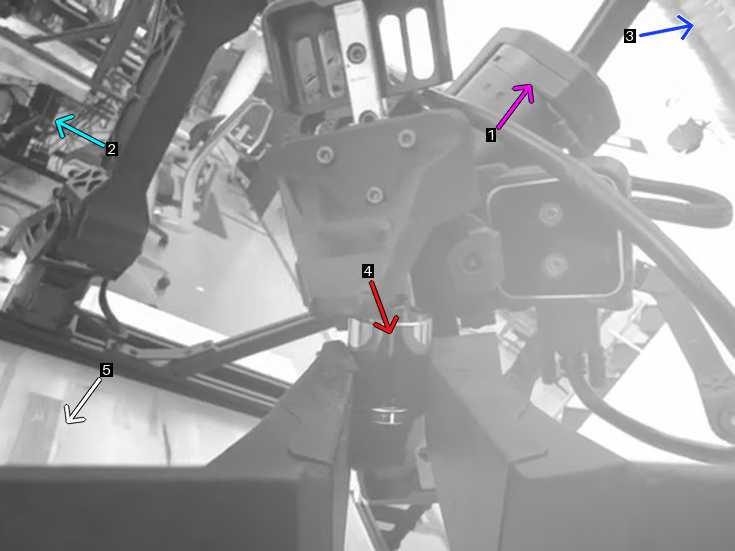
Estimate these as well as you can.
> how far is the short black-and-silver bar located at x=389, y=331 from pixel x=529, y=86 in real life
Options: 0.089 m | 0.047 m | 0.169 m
0.169 m
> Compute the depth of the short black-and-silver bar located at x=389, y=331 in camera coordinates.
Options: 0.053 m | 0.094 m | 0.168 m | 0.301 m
0.094 m
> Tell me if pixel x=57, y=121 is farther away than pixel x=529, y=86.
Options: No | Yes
Yes
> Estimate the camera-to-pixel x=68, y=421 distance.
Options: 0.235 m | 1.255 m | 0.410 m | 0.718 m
0.410 m
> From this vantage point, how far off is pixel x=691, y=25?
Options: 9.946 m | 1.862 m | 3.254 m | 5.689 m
3.254 m
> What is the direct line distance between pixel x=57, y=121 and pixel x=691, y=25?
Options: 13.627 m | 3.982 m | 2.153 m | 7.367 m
3.982 m
